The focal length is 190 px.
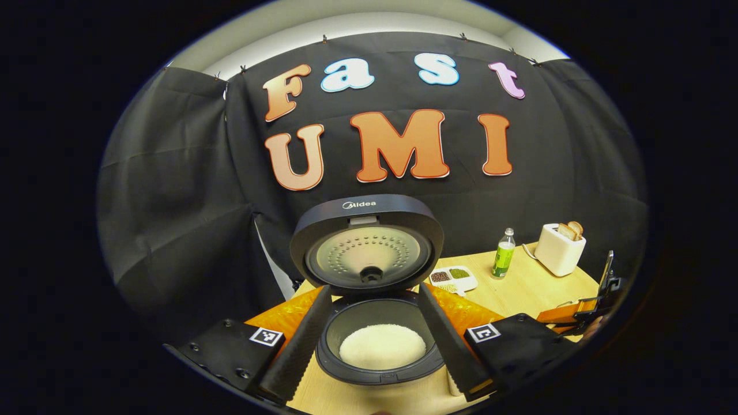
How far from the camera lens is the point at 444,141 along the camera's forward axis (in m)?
0.62

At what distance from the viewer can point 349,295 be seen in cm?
35.4

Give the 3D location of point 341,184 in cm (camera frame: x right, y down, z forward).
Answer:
(-11.6, -13.1, 76.5)

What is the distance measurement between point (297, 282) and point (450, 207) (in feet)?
3.60

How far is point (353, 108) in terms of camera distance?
0.65 m

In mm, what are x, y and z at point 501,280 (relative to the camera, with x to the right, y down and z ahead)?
(465, 276, 479)

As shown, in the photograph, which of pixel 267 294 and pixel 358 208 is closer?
pixel 358 208

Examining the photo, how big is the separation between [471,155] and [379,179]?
1.286ft

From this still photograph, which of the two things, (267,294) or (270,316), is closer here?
(270,316)

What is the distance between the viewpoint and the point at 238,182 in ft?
2.75

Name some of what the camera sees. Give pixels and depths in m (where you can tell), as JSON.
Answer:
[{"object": "bench", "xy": [530, 288]}, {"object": "green-labelled bottle", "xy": [504, 253], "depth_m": 0.465}, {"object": "toaster", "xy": [559, 248]}, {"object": "small divided dish", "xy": [454, 278], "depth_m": 0.551}, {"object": "rice cooker", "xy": [377, 340], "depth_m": 0.294}]

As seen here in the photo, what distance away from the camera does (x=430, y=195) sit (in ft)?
2.29

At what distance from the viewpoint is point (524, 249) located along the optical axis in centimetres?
61.8

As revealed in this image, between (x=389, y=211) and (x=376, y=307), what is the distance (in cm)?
26.4

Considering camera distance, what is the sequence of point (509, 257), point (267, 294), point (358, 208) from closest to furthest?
point (358, 208) → point (509, 257) → point (267, 294)

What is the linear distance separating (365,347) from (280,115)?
1039mm

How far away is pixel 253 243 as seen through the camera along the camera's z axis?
3.013ft

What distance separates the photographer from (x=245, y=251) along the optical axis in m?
0.83
